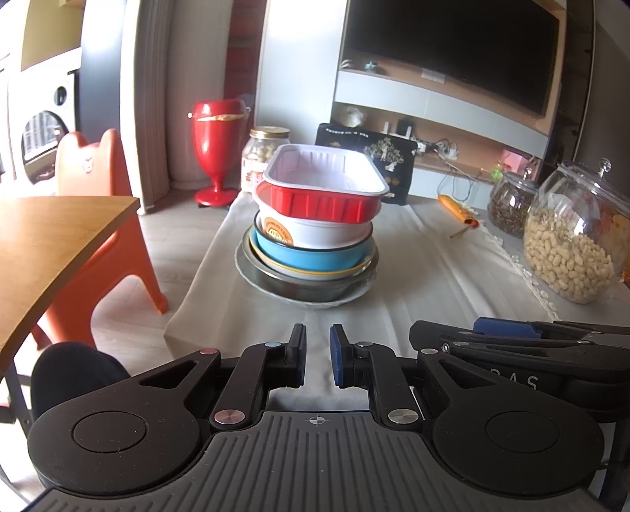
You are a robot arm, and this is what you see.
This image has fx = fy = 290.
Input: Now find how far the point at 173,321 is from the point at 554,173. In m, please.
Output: ~0.749 metres
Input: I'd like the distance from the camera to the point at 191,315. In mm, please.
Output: It's about 321 millimetres away.
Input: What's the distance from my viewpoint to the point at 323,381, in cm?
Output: Maybe 27.8 centimetres.
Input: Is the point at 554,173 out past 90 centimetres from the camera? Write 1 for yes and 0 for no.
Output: 0
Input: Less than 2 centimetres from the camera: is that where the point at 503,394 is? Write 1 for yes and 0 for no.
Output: 0
